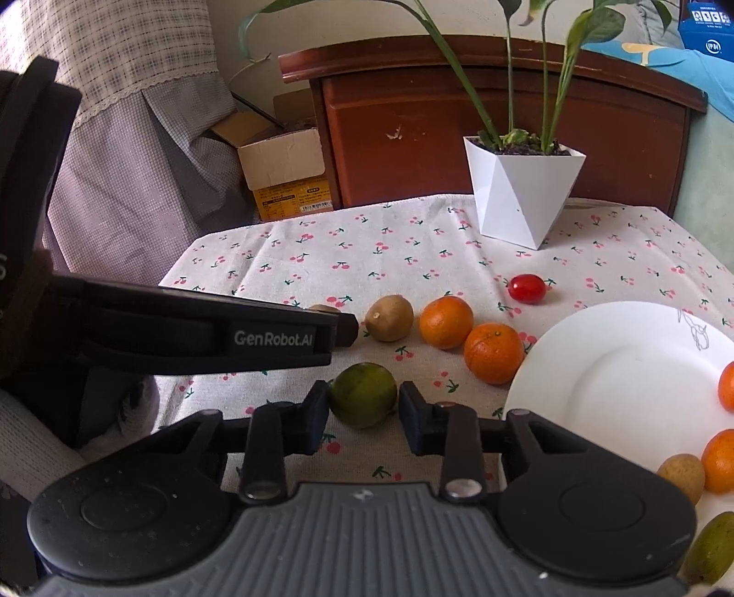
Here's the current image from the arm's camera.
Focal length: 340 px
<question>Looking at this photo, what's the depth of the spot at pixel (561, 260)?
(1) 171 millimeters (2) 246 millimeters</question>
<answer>2</answer>
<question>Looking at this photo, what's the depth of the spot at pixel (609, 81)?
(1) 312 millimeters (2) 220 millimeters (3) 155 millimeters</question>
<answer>2</answer>
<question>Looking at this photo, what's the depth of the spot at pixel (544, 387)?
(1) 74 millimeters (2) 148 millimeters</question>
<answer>2</answer>
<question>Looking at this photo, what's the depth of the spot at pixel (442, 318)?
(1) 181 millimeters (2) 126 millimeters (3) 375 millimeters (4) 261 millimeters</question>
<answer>1</answer>
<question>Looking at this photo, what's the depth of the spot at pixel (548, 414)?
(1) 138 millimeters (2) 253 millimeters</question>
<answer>1</answer>
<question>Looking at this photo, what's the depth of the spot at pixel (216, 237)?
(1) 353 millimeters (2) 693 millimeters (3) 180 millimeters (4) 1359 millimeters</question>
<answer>1</answer>
